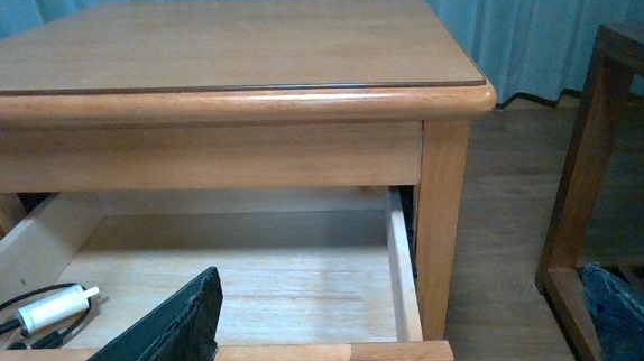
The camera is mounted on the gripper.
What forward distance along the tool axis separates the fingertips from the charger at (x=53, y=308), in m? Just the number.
0.189

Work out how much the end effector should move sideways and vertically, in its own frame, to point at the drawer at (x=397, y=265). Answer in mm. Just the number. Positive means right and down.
[+22, +170]

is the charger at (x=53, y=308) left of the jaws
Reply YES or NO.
YES

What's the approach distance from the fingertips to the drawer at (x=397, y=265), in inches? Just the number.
7.9

